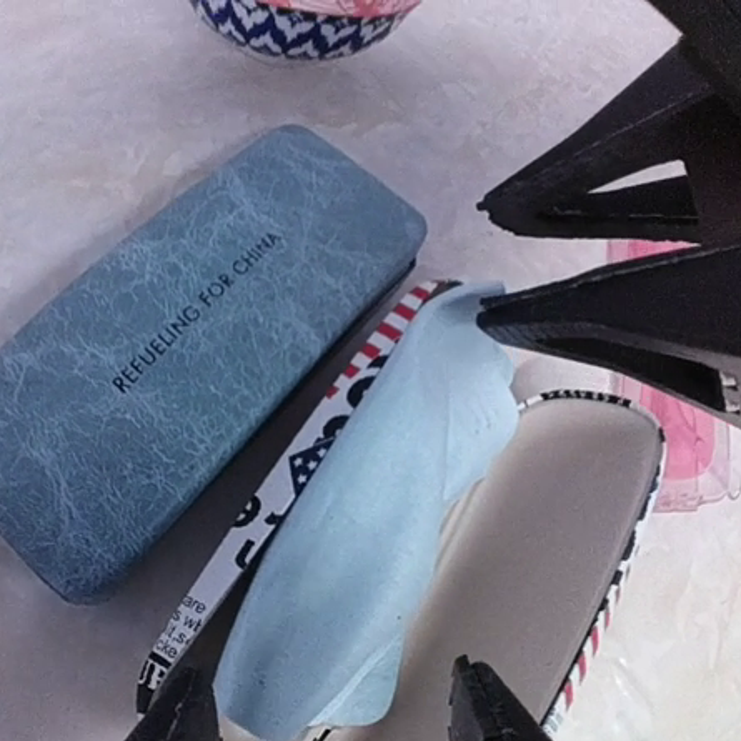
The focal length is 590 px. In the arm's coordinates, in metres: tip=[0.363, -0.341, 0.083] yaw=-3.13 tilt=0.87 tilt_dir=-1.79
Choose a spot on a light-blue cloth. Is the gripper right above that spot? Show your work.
Light-blue cloth: at (313, 653)
Spot straight below the gripper: (301, 678)
Error right in the image ≈ 0.003 m
Error up in the image ≈ 0.006 m
Image right, in the arm's axes = (cos(yaw), sin(yaw)) = (cos(-3.13), sin(-3.13)) = (-1.000, -0.012)
Image up, in the arm's axes = (-sin(yaw), cos(yaw)) = (0.012, -1.000)
Move = error right · image right + error up · image up = 0.003 · (-1.000, -0.012) + 0.006 · (0.012, -1.000) = (-0.003, -0.006) m
Target = tip + move = (0.363, -0.341) + (-0.003, -0.006) = (0.360, -0.347) m
Length of the move = √((-0.003)² + (-0.006)²) = 0.007 m
Lined up (within 0.02 m)? 0.007 < 0.02, so yes
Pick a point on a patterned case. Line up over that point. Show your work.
Patterned case: at (117, 403)
Spot straight below the gripper: (301, 678)
Error right in the image ≈ -0.045 m
Error up in the image ≈ 0.066 m
Image right, in the arm's axes = (cos(yaw), sin(yaw)) = (cos(-3.13), sin(-3.13)) = (-1.000, -0.012)
Image up, in the arm's axes = (-sin(yaw), cos(yaw)) = (0.012, -1.000)
Move = error right · image right + error up · image up = -0.045 · (-1.000, -0.012) + 0.066 · (0.012, -1.000) = (0.046, -0.065) m
Target = tip + move = (0.363, -0.341) + (0.046, -0.065) = (0.409, -0.406) m
Length of the move = √(0.046² + (-0.065)²) = 0.080 m
Lined up already (within 0.02 m)? 0.080 ≥ 0.02, so no
